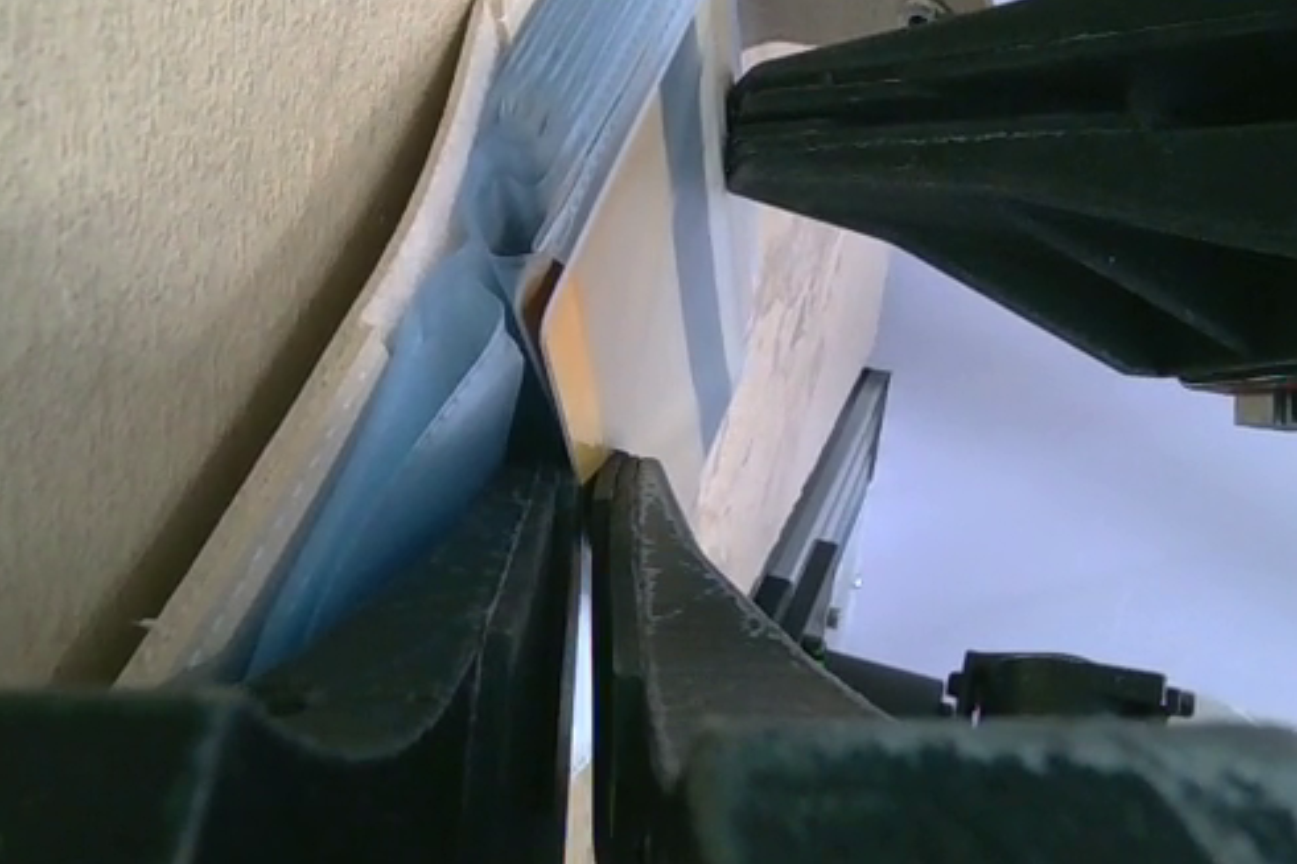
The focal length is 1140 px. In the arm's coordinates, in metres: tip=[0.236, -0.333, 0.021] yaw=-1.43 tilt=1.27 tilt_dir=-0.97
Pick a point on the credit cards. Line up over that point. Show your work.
Credit cards: pixel (563, 336)
Spot straight below the gripper: (589, 471)
Offset right in the image ≈ -0.006 m
Offset up in the image ≈ 0.022 m
Image right, in the arm's axes = (cos(yaw), sin(yaw)) = (cos(-1.43), sin(-1.43)) = (0.140, -0.990)
Image up, in the arm's axes = (-sin(yaw), cos(yaw)) = (0.990, 0.140)
Move = offset right * image right + offset up * image up = -0.006 * (0.140, -0.990) + 0.022 * (0.990, 0.140) = (0.021, 0.009) m
Target = tip + move = (0.236, -0.333) + (0.021, 0.009) = (0.257, -0.324) m
Length of the move = sqrt(0.021^2 + 0.009^2) = 0.023 m
Lined up to begin with (within 0.02 m)? 0.023 >= 0.02, so no
